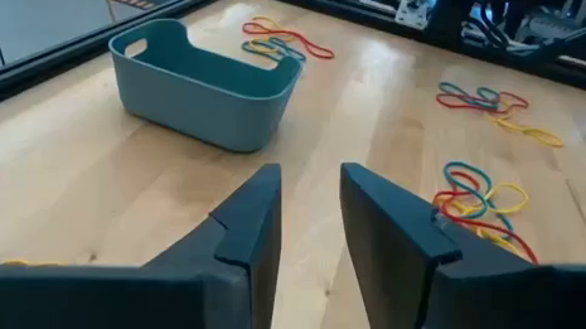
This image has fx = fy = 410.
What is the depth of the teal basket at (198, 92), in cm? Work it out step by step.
Physical span ≈ 13.9 cm
Edge pixels: (114, 57), (282, 110)
Span in the image = √((282 − 114)² + (110 − 57)²) = 176 px
Distance = focal length × physical span ÷ span in the image = 410 × 13.9 ÷ 176 = 32.4 cm
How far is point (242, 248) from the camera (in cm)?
6.3
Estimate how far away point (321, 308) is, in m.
0.233
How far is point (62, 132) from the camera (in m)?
0.322
